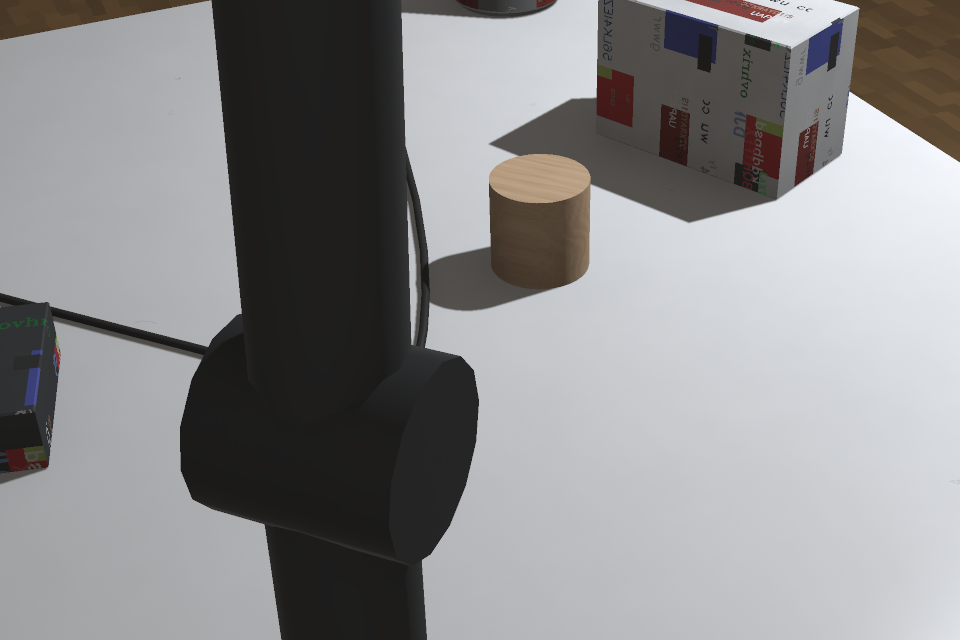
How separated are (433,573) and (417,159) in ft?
1.051

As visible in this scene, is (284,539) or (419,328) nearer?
(284,539)

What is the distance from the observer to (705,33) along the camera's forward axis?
2.448 ft

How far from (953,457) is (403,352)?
315 millimetres

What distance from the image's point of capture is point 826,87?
758mm

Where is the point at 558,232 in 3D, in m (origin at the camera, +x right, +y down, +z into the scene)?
(0.036, -0.040, 0.684)

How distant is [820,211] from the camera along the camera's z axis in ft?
2.467

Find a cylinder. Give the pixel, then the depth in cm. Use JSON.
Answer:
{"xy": [539, 220], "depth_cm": 67.9}

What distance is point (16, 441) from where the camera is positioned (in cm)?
59.1

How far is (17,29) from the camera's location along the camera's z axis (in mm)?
2647

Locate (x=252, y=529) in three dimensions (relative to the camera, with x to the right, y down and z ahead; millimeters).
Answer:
(-86, 80, 567)

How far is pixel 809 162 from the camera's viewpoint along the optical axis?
77.5cm

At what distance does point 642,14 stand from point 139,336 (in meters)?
0.304

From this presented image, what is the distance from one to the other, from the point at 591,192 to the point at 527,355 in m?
0.148

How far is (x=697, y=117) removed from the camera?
774 millimetres

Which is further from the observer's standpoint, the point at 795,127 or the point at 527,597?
the point at 795,127

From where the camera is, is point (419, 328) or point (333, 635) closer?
point (333, 635)

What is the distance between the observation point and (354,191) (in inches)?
12.73
